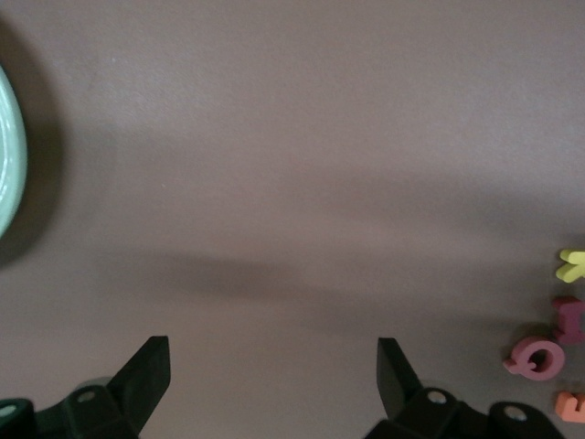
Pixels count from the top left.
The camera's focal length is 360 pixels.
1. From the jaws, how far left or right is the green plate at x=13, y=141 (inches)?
left: 6.0 inches
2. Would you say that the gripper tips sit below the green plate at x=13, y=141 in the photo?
yes
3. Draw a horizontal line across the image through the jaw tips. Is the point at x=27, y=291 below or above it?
above
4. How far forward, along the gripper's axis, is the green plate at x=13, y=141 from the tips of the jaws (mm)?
around 48 millimeters
